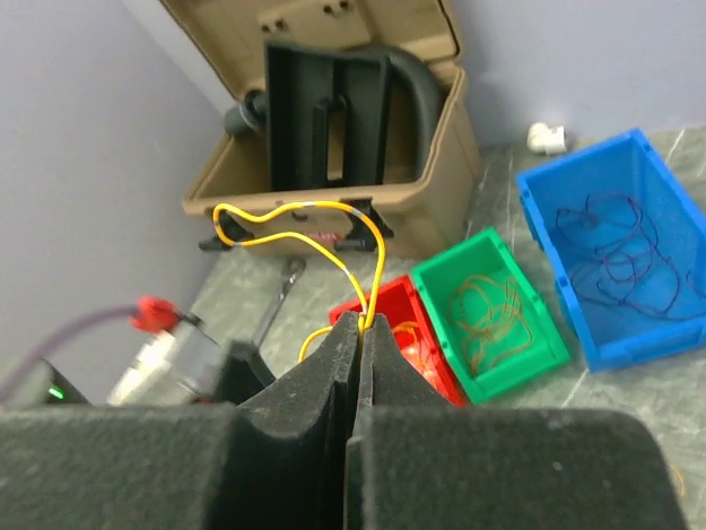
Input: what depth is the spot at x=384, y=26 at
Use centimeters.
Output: Close to 71.3 cm.
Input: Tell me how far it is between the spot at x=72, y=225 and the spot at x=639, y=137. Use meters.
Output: roughly 0.824 m
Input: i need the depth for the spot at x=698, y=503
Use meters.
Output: 0.425 m, roughly.
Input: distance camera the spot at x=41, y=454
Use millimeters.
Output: The spot at x=41, y=454 sits about 32 mm away.
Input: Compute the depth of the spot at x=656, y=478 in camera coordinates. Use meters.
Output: Around 0.029 m.
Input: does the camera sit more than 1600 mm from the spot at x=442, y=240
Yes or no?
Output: no
